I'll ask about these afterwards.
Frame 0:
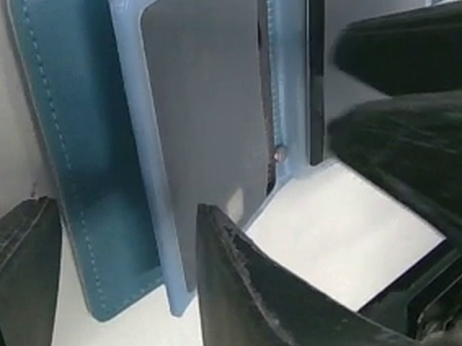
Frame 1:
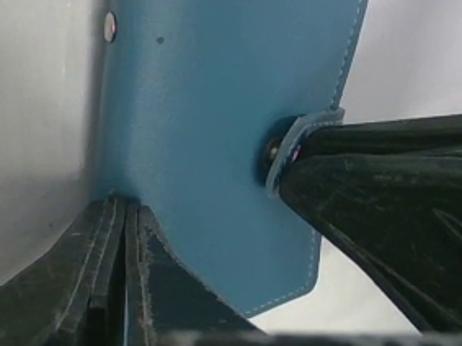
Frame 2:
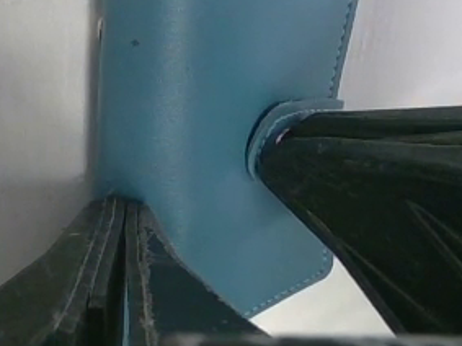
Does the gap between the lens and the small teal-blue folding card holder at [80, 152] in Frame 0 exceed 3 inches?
yes
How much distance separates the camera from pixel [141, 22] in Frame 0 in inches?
5.3
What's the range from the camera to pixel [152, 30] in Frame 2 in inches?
5.3
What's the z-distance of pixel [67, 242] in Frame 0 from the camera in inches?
6.5
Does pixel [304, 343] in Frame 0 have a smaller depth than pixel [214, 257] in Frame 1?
yes
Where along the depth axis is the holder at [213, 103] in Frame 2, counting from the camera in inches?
6.0
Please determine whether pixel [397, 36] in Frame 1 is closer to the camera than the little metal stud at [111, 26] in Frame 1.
no
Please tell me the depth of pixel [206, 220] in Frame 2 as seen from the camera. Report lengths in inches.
6.5
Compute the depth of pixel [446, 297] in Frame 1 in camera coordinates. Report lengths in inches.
6.3
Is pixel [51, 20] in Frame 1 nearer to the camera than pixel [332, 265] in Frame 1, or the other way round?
pixel [51, 20] in Frame 1
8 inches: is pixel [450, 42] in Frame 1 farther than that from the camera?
yes
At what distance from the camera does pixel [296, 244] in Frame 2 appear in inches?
7.7
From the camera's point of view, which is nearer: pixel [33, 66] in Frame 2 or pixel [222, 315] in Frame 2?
pixel [222, 315] in Frame 2
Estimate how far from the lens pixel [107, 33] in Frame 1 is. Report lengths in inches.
5.4
